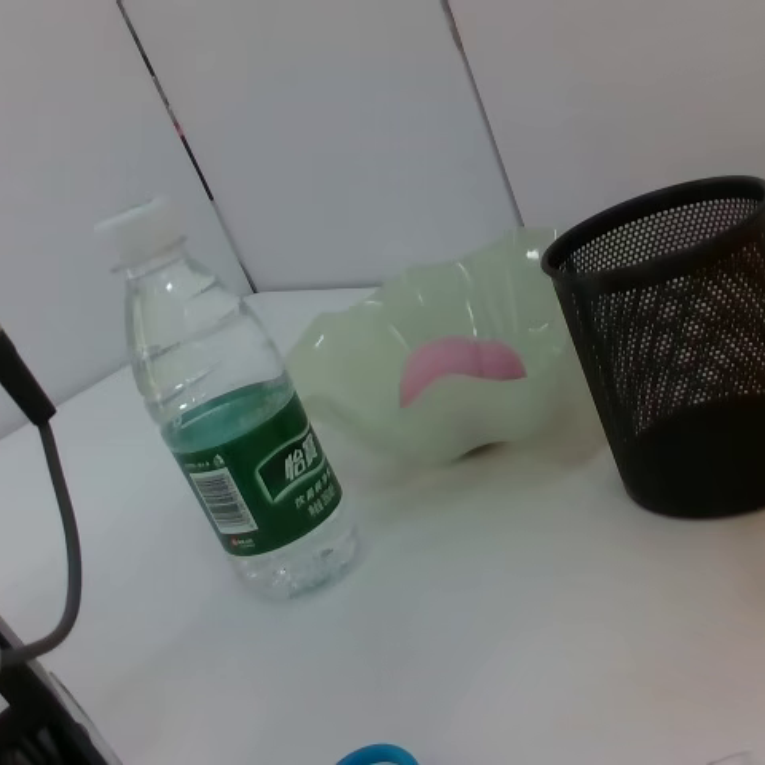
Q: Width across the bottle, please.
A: about 2.3 in
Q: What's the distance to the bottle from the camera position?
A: about 15.5 in
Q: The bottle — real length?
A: about 6.9 in
